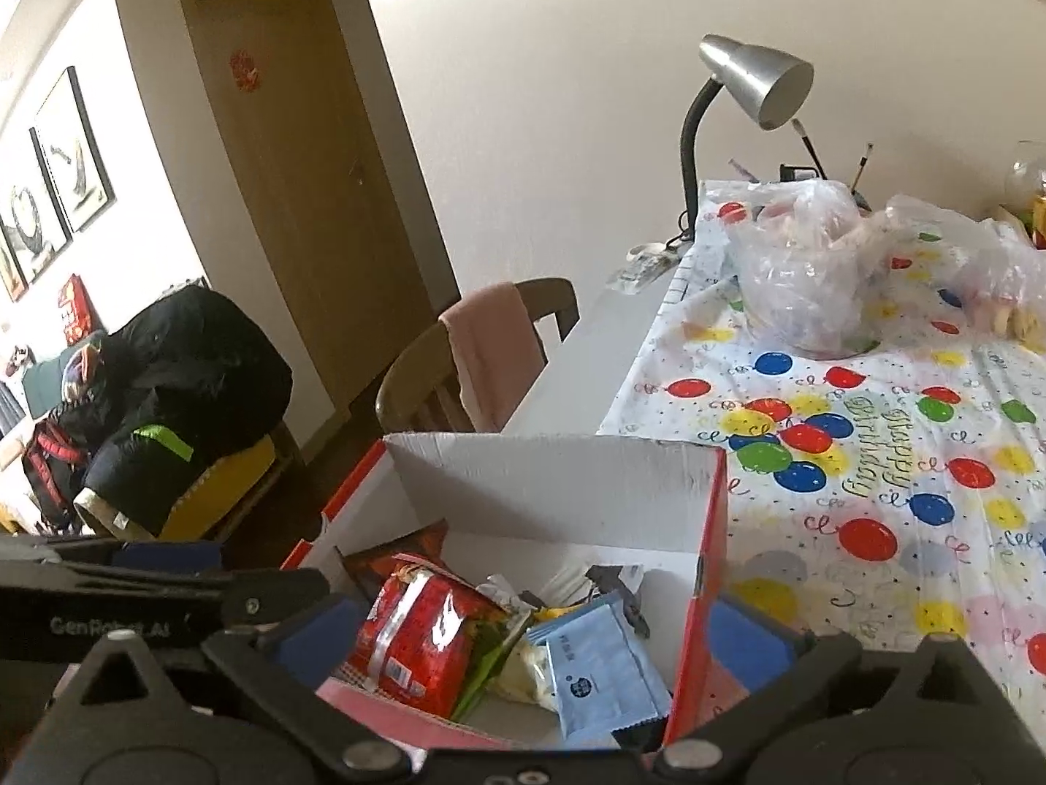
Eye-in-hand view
(1) Tell me which of the pale blue packet at (605, 691) and the balloon-print cloth at (946, 477) sits nearer to the lens.
Solution: pale blue packet
(2) What gripper opening do I need for the pale blue packet at (605, 691)? Report lengths in cm. Digits only.
Solution: 5.0
